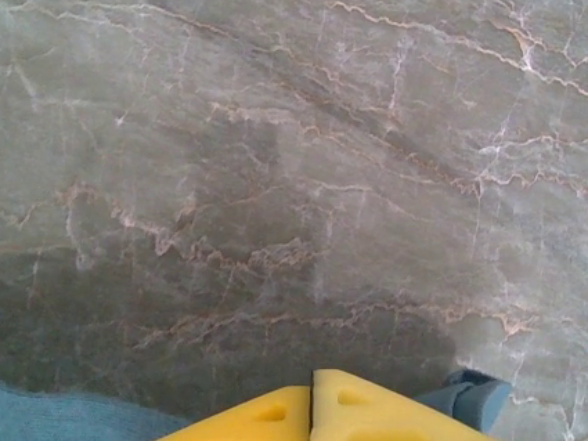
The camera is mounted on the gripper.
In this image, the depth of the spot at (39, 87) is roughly 0.165 metres.
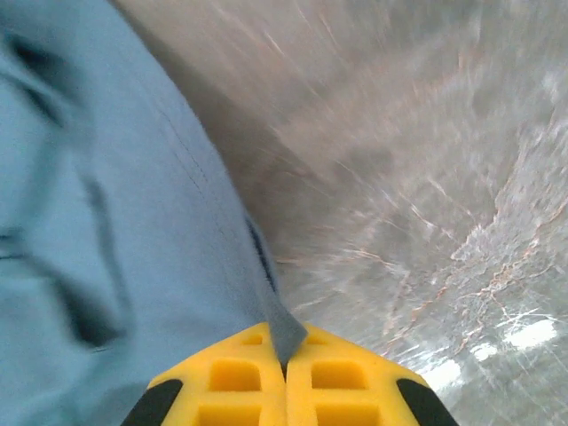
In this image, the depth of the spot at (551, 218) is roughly 0.155 metres.
